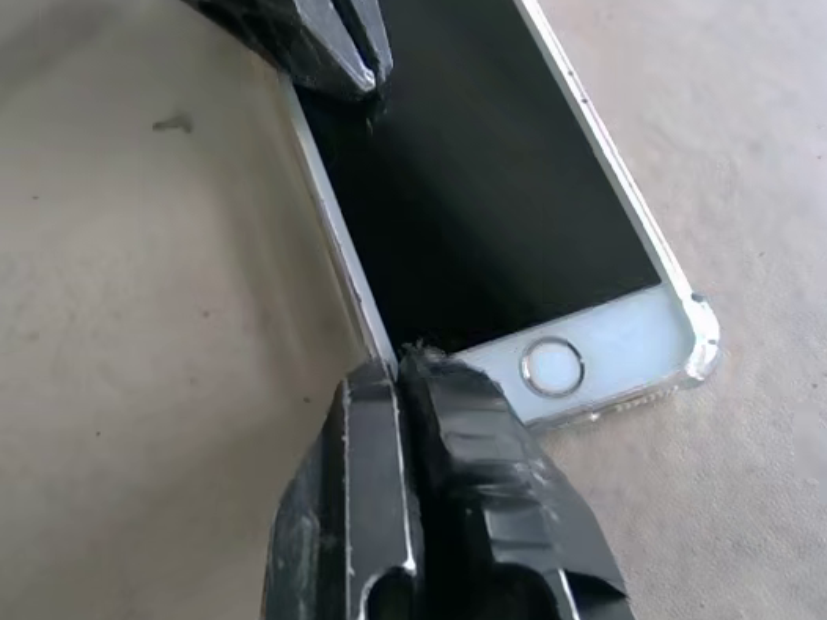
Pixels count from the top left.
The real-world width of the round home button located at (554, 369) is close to 10 millimeters.
